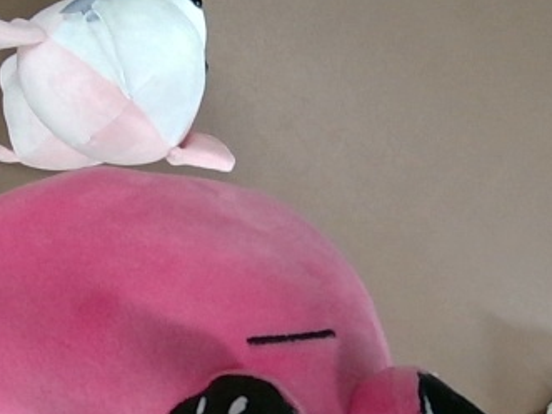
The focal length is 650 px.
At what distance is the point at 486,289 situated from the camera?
2.381 ft

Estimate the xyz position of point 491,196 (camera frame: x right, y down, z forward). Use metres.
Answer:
(0.229, -0.011, 0.684)

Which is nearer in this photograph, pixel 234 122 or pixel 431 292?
pixel 234 122

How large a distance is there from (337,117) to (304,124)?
33mm

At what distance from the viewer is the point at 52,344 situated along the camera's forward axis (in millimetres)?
193

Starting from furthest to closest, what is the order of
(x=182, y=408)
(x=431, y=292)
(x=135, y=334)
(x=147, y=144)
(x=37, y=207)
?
1. (x=431, y=292)
2. (x=147, y=144)
3. (x=37, y=207)
4. (x=135, y=334)
5. (x=182, y=408)

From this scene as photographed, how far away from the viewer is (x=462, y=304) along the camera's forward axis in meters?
0.720

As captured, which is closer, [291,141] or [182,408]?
[182,408]

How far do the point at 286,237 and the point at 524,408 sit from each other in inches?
28.91

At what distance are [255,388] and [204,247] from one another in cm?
5.5

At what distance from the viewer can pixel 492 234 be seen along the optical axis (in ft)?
2.307

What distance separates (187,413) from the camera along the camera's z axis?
16.4cm

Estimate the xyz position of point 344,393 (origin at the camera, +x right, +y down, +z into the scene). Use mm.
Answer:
(22, 58, 198)

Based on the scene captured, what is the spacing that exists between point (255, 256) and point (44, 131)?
265mm

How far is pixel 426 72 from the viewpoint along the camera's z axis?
1.991 feet

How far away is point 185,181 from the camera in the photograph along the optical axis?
0.229 meters

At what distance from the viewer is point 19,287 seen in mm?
201

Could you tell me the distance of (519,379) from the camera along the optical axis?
0.801 metres

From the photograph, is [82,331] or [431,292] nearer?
[82,331]

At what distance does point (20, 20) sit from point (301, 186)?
11.77 inches

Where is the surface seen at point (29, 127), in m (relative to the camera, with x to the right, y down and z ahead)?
(-0.159, -0.050, 0.430)

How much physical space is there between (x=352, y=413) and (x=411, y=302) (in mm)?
510

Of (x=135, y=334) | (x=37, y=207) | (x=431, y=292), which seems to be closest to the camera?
(x=135, y=334)
